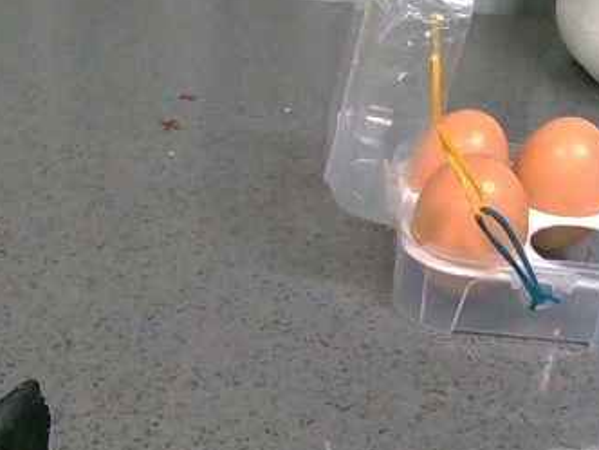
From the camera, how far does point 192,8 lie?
2.239 feet

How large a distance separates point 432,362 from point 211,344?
0.079 metres

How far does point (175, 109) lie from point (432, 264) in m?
0.247

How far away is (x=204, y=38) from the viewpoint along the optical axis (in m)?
0.595

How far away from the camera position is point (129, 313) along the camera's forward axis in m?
0.269

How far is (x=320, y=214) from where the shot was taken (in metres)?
0.346

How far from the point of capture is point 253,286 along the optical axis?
29.0 cm

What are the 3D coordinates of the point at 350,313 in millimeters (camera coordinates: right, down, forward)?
(20, 34, 279)

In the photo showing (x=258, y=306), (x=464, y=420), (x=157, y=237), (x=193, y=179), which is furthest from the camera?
(x=193, y=179)

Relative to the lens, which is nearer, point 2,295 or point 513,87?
point 2,295

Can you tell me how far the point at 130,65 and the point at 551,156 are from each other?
0.328m

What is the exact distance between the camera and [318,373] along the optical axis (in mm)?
249

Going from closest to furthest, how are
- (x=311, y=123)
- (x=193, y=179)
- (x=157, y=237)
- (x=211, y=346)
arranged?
(x=211, y=346)
(x=157, y=237)
(x=193, y=179)
(x=311, y=123)

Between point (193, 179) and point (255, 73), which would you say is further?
point (255, 73)

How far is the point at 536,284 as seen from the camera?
0.814ft

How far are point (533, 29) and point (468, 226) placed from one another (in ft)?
1.663

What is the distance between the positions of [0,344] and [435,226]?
160 mm

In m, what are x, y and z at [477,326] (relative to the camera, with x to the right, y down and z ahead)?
(0.066, 0.038, 0.270)

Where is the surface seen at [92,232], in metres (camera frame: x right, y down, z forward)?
(-0.092, 0.003, 0.318)

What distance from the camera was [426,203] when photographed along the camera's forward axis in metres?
0.264

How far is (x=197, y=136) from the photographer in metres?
0.417

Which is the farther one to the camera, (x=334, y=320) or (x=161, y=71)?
(x=161, y=71)

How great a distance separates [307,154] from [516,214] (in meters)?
0.167
